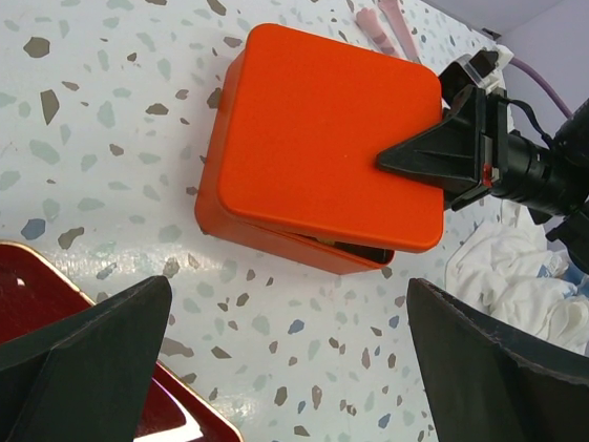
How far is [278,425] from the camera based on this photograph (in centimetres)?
34.9

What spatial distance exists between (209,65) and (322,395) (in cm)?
32.7

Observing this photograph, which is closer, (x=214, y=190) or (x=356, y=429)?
(x=214, y=190)

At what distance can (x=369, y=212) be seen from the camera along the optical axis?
1.031 feet

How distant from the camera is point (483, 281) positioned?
21.54 inches

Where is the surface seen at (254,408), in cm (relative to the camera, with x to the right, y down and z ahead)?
(-3.3, 15.6, 34.0)

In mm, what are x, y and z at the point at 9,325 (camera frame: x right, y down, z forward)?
(-176, 65, 257)

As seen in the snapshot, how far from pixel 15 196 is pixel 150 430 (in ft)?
0.60

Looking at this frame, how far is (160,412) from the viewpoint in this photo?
0.962ft

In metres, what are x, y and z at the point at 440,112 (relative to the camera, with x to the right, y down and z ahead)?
(0.128, -0.095, 0.352)

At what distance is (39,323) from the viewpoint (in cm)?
26.6

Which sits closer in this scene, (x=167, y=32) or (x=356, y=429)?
(x=167, y=32)

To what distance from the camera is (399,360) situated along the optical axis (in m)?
0.45

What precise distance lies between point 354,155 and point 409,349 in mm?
256

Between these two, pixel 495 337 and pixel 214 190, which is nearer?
pixel 495 337

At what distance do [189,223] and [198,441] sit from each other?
0.546 feet

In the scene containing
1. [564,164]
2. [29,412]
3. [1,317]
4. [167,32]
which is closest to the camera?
[29,412]

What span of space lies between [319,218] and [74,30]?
0.24 metres

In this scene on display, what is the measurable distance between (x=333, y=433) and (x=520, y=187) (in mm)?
279

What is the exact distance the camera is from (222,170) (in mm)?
297

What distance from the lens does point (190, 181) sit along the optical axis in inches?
13.80

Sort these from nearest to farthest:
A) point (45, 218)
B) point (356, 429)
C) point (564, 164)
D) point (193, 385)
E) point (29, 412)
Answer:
1. point (29, 412)
2. point (45, 218)
3. point (193, 385)
4. point (564, 164)
5. point (356, 429)

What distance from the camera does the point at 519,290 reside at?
1.821 feet
